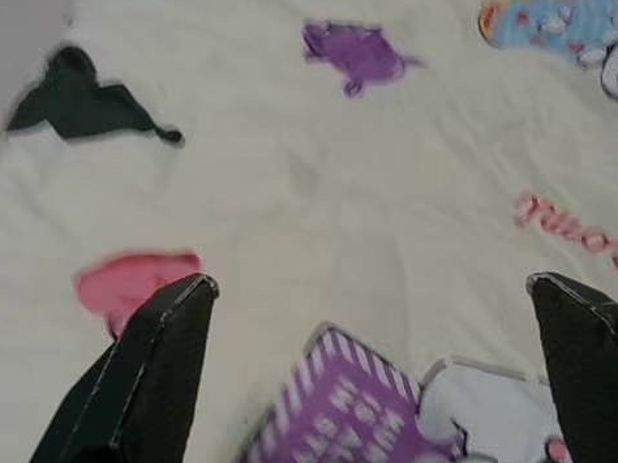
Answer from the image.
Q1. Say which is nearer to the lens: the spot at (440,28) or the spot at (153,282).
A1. the spot at (153,282)

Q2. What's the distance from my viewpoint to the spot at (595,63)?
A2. 17.7 inches

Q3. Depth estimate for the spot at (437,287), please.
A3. 12.2 inches

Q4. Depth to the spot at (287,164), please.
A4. 15.0 inches

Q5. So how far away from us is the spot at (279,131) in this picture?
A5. 16.1 inches

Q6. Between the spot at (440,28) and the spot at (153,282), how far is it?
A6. 14.4 inches

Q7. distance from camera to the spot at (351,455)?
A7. 9.6 inches

